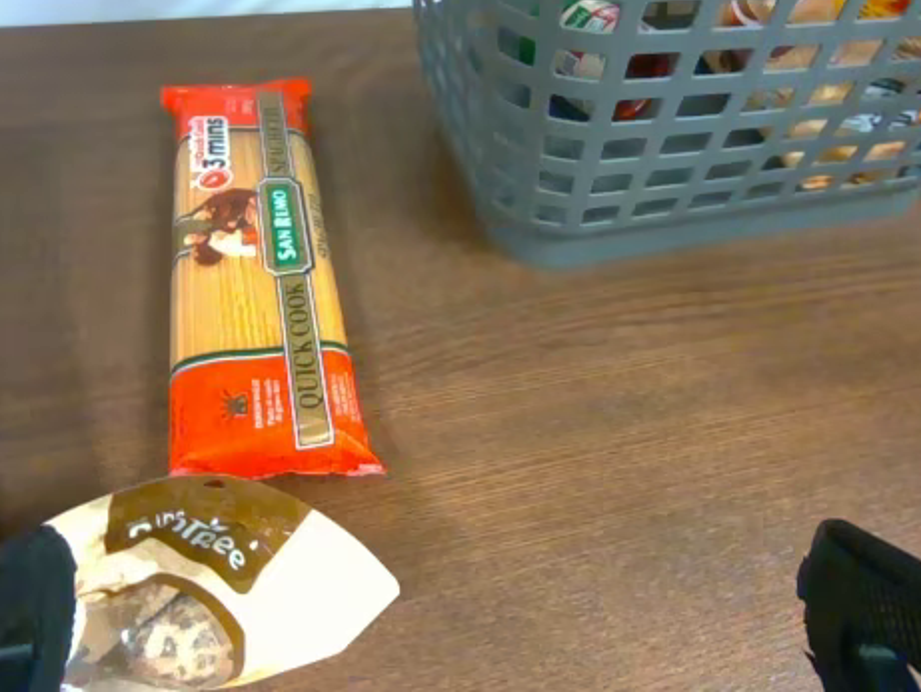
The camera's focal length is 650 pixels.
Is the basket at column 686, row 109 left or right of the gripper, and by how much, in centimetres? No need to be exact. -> 10cm to the right
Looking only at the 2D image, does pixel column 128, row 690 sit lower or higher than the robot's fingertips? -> Lower
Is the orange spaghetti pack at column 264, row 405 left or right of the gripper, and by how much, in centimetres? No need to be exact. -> 9cm to the left
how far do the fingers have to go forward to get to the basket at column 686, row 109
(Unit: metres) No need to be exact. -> About 0.26m
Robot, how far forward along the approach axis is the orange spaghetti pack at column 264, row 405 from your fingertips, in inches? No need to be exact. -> About 7in
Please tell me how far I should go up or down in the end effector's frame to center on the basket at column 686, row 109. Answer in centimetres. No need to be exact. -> 3cm up
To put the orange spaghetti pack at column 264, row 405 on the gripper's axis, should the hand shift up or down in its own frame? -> Down
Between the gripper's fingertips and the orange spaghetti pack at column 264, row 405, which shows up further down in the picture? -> The gripper's fingertips
